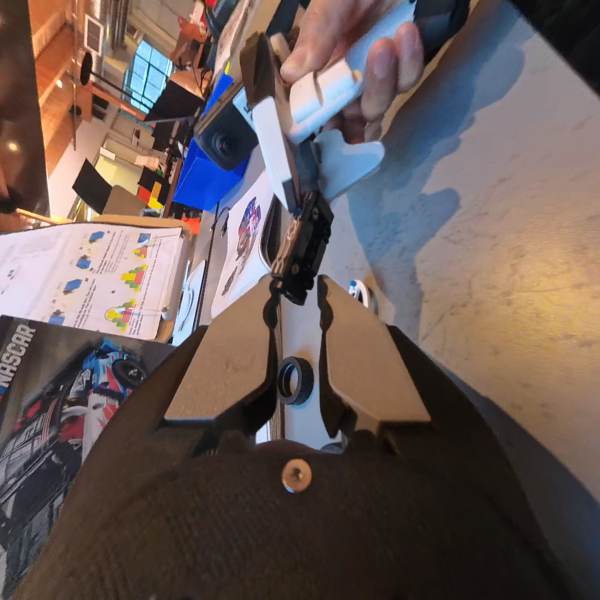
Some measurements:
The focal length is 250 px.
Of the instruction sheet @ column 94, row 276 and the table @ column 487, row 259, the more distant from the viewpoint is the instruction sheet.
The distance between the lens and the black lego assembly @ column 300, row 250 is 125 mm.
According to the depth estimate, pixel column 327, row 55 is 147 mm from the camera.
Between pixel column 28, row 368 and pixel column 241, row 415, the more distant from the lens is pixel column 28, row 368.
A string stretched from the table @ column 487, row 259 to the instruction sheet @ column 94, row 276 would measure 647 mm.
